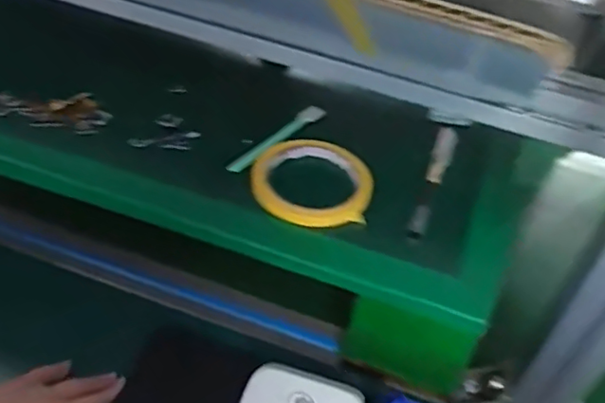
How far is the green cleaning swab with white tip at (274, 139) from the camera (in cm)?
53.5
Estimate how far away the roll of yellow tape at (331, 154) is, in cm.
50.1
